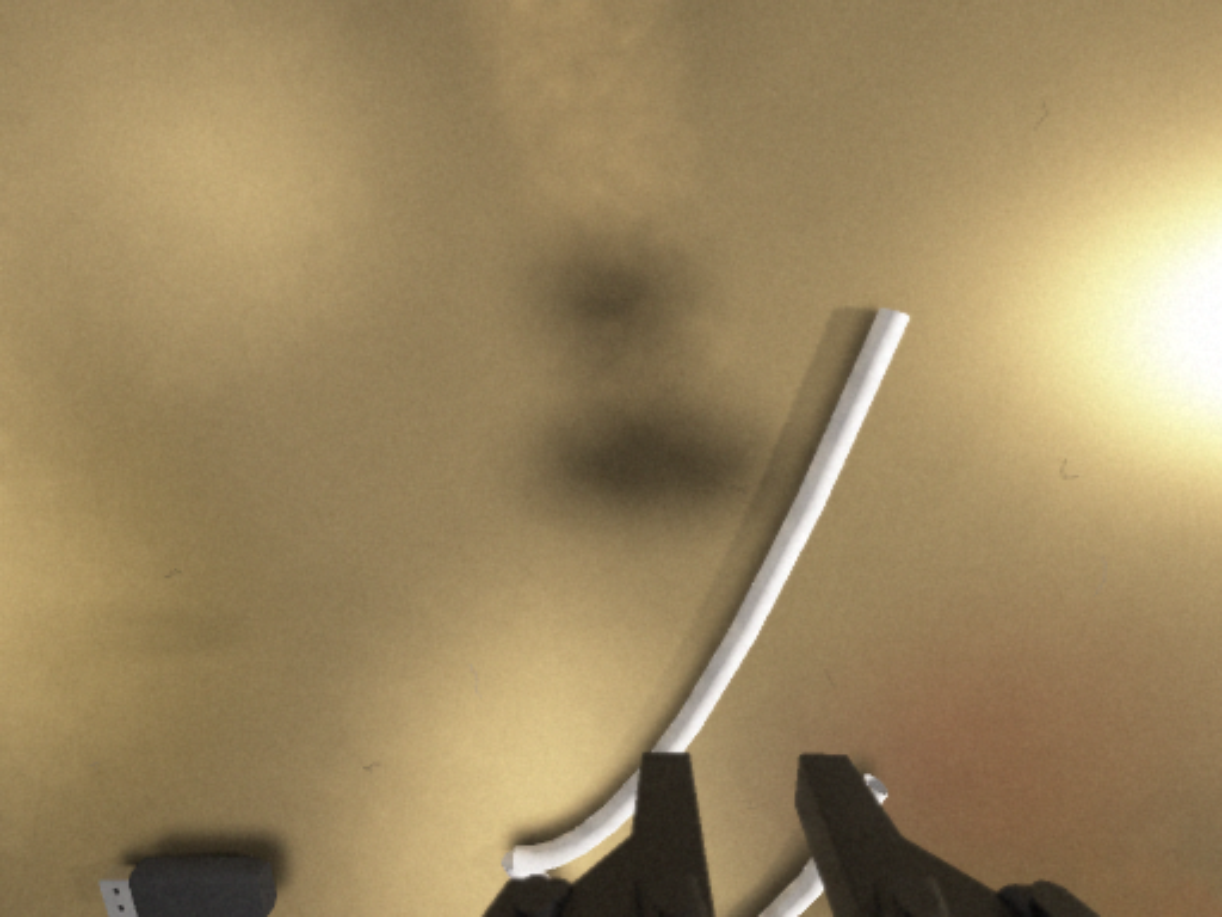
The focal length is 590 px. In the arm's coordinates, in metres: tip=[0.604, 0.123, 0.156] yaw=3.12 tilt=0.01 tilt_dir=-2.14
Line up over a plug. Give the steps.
Plug: pixel (189, 887)
Where the gripper would land: (691, 589)
Offset right in the picture ~ -0.137 m
Offset up in the picture ~ -0.088 m
Picture right, in the arm's axes = (cos(yaw), sin(yaw)) = (cos(3.12), sin(3.12)) = (-1.000, 0.022)
Picture up, in the arm's axes = (-sin(yaw), cos(yaw)) = (-0.022, -1.000)
Move = offset right * picture right + offset up * picture up = -0.137 * (-1.000, 0.022) + (-0.088) * (-0.022, -1.000) = (0.139, 0.085) m
Target = tip + move = (0.604, 0.123) + (0.139, 0.085) = (0.743, 0.208) m
Distance to move = sqrt(0.139**2 + 0.085**2) = 0.163 m
Lined up already (within 0.02 m)? 0.163 >= 0.02, so no
